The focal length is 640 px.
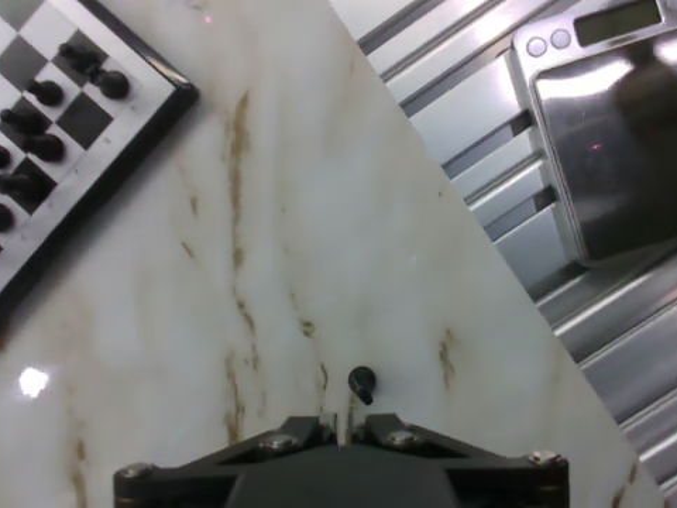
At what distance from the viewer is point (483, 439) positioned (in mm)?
337

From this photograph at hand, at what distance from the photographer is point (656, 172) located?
1.032ft

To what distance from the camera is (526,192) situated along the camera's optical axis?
335 mm

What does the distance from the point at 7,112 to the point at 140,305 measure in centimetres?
11.6

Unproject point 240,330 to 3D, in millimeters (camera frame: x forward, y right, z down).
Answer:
(346, -53, 42)

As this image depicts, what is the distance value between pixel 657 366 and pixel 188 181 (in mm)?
267

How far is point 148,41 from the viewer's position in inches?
13.50

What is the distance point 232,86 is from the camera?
341mm

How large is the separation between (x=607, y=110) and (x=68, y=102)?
0.896ft

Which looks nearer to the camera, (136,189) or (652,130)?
(652,130)

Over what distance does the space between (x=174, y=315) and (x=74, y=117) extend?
0.376 feet

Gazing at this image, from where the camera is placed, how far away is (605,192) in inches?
12.48

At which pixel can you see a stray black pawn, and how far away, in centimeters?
[360,381], 33.4 centimeters

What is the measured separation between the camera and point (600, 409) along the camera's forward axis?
0.333 meters

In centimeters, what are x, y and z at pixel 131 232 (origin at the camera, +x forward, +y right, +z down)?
(34.8, -11.2, -1.2)

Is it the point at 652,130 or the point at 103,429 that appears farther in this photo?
the point at 103,429

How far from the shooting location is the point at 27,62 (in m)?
0.332
